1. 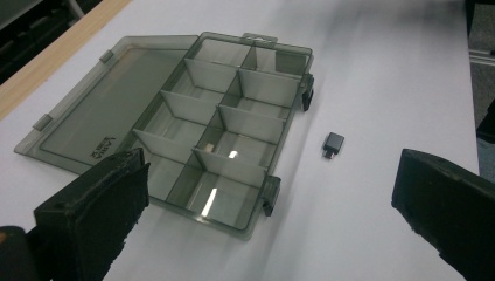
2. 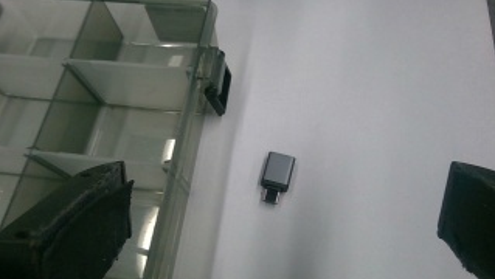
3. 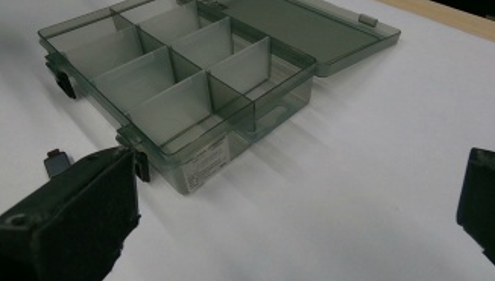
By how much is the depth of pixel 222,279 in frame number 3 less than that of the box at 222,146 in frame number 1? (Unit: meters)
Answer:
0.081 m
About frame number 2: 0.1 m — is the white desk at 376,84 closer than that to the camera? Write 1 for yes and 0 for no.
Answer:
0
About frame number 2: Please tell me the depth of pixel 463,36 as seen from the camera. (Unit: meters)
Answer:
approximately 0.212 m
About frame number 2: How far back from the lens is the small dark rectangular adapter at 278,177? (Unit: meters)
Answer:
approximately 0.172 m
